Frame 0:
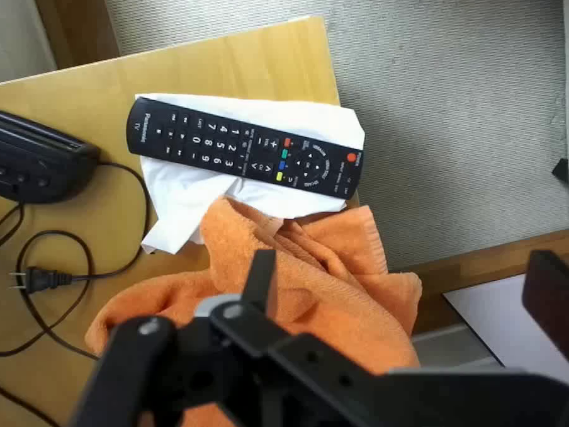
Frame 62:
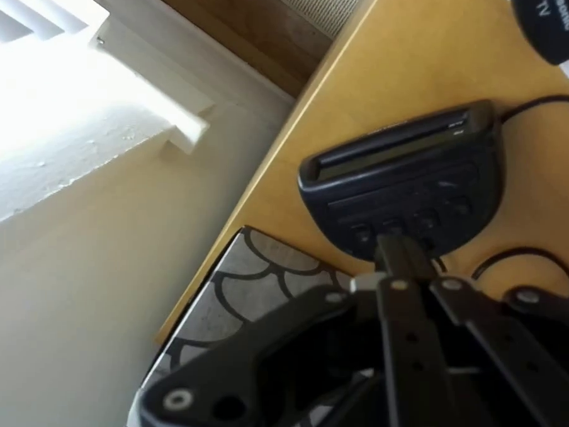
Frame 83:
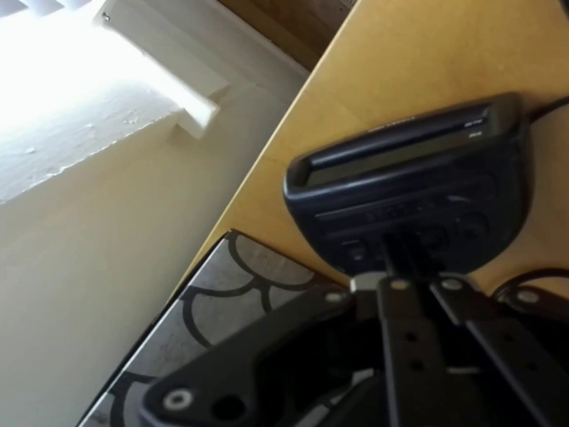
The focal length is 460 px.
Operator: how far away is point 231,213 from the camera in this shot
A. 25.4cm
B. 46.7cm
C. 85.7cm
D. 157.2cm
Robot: A
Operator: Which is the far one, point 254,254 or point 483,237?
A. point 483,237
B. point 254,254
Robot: B
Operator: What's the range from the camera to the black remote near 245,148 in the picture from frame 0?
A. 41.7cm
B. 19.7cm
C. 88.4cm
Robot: A
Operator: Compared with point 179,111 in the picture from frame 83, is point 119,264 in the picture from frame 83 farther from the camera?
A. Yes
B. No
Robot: B
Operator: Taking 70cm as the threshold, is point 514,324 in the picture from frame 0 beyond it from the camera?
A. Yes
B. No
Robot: A
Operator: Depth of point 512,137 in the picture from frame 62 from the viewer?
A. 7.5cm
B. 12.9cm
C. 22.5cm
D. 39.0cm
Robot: C
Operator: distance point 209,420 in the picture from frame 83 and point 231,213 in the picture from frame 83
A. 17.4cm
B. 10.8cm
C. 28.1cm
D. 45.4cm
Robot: A
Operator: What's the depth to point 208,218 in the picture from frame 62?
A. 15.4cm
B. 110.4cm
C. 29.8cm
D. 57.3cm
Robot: D
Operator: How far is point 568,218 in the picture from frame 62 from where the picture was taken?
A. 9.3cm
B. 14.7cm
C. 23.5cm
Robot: C
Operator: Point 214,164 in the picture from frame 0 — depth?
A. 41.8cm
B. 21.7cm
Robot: A
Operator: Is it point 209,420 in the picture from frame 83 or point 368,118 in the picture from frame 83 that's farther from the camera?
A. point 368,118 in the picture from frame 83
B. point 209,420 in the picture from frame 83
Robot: A
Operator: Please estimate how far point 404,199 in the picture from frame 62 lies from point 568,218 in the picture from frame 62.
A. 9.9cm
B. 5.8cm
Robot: A
